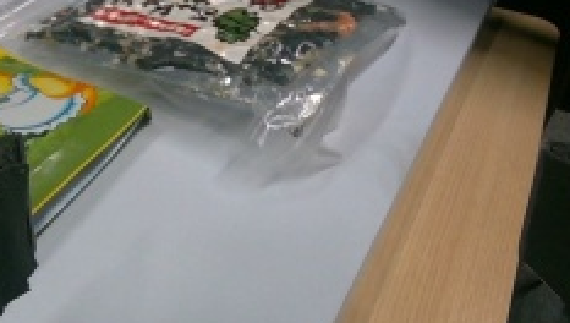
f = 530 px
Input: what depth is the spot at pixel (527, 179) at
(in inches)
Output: 11.9 inches.
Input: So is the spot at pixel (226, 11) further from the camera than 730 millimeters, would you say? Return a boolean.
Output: False
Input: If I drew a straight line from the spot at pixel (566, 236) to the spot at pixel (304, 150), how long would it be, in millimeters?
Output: 183 millimeters.
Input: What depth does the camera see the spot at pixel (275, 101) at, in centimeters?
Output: 26.2 centimeters.
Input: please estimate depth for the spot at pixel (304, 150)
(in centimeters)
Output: 26.6 centimeters.
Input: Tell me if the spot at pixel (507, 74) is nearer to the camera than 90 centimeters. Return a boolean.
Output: True
